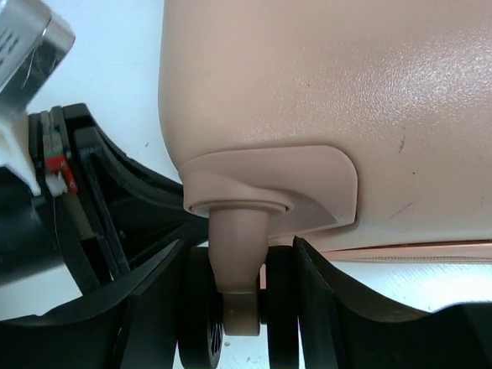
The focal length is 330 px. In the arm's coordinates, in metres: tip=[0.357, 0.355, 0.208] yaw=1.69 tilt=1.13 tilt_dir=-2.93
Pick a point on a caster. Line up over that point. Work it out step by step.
Caster: pixel (202, 331)
Where the gripper would land: (241, 246)
Offset right in the image ≈ -0.011 m
Offset up in the image ≈ -0.034 m
Image right, in the arm's axes = (cos(yaw), sin(yaw)) = (cos(1.69), sin(1.69)) = (-0.119, 0.993)
Image up, in the arm's axes = (-sin(yaw), cos(yaw)) = (-0.993, -0.119)
Move = offset right × image right + offset up × image up = -0.011 × (-0.119, 0.993) + (-0.034) × (-0.993, -0.119) = (0.035, -0.007) m
Target = tip + move = (0.357, 0.355) + (0.035, -0.007) = (0.392, 0.348) m
Distance to move = √(0.035² + (-0.007)²) = 0.036 m
Lined up already (within 0.02 m)? 0.036 ≥ 0.02, so no
